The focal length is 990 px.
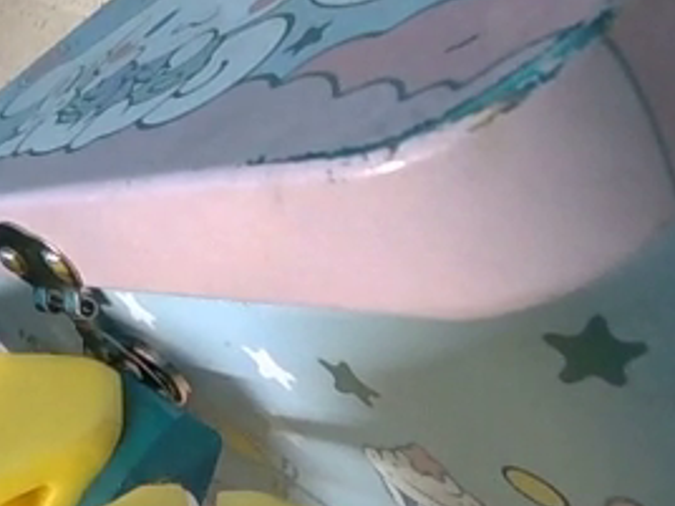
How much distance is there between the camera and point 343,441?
11.1 cm

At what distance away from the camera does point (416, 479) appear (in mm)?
106

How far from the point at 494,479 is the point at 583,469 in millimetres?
11

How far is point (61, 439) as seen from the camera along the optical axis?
4.52 inches

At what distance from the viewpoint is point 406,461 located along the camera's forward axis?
105 millimetres

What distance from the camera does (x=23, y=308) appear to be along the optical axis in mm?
150

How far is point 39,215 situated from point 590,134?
0.247 ft

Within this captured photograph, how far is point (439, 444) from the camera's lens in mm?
96

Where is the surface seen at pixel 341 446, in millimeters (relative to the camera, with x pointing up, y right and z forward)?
(-21, 0, 113)

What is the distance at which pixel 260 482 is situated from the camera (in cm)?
13.8

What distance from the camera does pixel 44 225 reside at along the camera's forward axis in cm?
11.4

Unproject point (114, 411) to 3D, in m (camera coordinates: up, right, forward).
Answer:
(-0.019, -0.027, 0.120)

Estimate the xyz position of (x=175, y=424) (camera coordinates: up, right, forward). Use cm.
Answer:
(-2.1, -2.0, 11.9)

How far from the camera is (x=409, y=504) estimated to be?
11.3 cm
